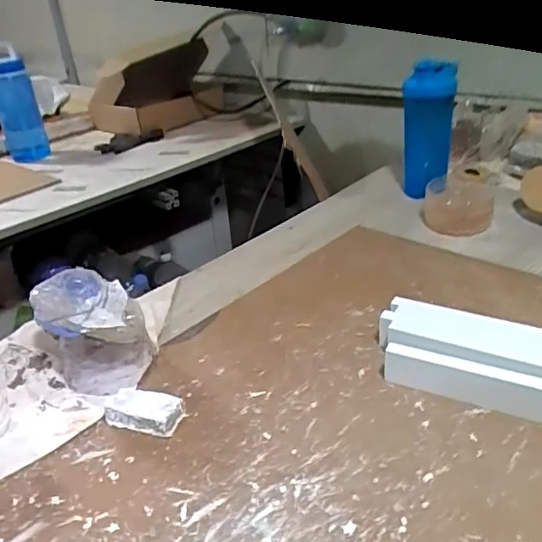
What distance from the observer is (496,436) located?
0.51 m

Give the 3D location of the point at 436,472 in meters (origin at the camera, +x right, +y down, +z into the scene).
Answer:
(0.143, 0.174, 0.479)

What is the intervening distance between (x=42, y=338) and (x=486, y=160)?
2.954 ft

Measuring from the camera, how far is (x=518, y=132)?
1.11 m

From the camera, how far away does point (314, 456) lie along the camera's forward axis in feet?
1.66

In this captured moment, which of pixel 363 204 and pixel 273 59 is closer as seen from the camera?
pixel 363 204

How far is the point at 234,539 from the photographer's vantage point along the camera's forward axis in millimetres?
440

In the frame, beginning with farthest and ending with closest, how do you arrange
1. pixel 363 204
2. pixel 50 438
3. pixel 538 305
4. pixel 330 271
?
1. pixel 363 204
2. pixel 330 271
3. pixel 538 305
4. pixel 50 438

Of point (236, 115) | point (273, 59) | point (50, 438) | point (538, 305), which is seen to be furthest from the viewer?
point (236, 115)

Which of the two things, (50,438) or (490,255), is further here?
(490,255)

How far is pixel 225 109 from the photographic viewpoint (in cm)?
161.5

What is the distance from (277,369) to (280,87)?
3.475 feet

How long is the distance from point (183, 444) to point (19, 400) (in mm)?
214

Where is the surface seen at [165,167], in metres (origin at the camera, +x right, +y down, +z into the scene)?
(-0.268, -0.261, 1.406)

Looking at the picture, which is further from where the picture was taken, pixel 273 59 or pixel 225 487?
pixel 273 59

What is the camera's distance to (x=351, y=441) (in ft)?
1.70

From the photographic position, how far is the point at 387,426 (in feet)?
1.73

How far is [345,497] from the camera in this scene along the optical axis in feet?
1.53

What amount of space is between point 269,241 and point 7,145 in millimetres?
1258

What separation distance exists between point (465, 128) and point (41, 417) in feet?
2.97

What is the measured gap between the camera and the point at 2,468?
52.7 centimetres

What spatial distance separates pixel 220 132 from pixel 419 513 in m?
1.46

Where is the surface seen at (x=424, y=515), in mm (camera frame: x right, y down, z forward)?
(123, 196, 445)
